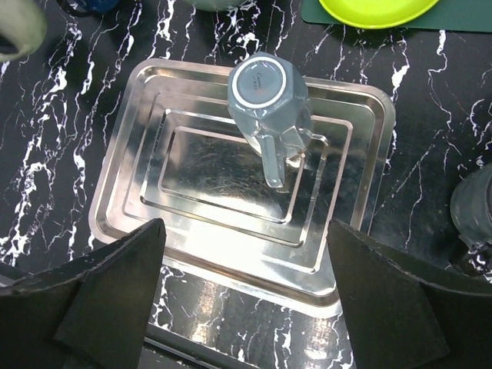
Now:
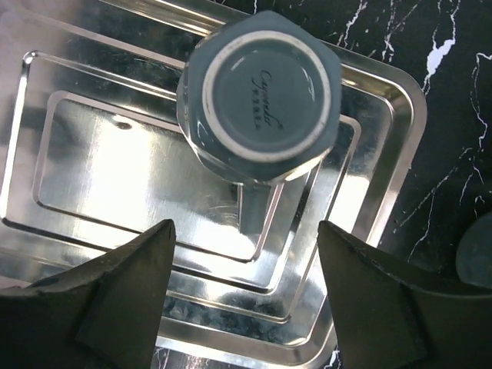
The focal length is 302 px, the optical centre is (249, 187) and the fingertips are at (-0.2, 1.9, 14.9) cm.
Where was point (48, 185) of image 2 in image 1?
[167, 178]
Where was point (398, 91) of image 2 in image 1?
[371, 98]
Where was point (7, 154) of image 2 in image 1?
[148, 164]
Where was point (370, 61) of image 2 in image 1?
[348, 84]
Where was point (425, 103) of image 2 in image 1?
[391, 102]
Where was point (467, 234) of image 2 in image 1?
[454, 191]
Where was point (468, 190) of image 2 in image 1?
[449, 160]
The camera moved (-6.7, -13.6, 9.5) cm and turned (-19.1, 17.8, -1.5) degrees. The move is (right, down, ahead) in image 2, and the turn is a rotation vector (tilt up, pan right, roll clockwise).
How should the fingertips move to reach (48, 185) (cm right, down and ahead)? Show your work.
Match in image 1: (167, 178)
Lens distortion: small
Corrected for the turn = (167, 178) rotated by (19.1, -17.8, 1.5) degrees = (42, 57)
Shift in y = 57 - 185 = -128 px
Pixels from centre = 57 - 187 = -130 px
Depth = (focal length * move down - pixels from centre * move ahead) / shift = (302 * (-13.6) - (-130) * 9.5) / (-128) = (-4107.2 - (-1235)) / (-128) = -2872.2 / (-128) = 22.4 cm
Right of the camera ~ -15.1 cm
Down from the camera ~ -0.2 cm
From the fingertips = (right, down, depth) - fingertips = (-15.1, -0.2, 22.4) - (-0.2, 1.9, 14.9) = (-14.9, -2.1, 7.5) cm
Between the fingers? no
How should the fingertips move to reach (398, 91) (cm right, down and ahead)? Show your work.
Match in image 1: (371, 98)
Lens distortion: small
Corrected for the turn = (371, 98) rotated by (19.1, -17.8, 1.5) degrees = (285, -13)
Shift in x = 285 - 398 = -113 px
Pixels from centre = 285 - 249 = 36 px
Depth = (focal length * move right - pixels from centre * move ahead) / shift = (302 * (-6.7) - 36 * 9.5) / (-113) = (-2023.4 - 342) / (-113) = -2365.4 / (-113) = 20.9 cm
Right of the camera ~ 10.5 cm
Down from the camera ~ -6.8 cm
From the fingertips = (right, down, depth) - fingertips = (10.5, -6.8, 20.9) - (-0.2, 1.9, 14.9) = (10.7, -8.7, 6.0) cm
Between the fingers? no
